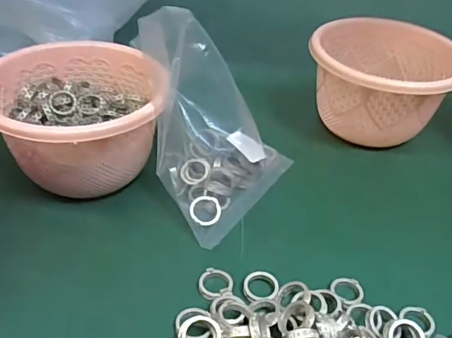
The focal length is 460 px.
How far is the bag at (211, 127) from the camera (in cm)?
37.6
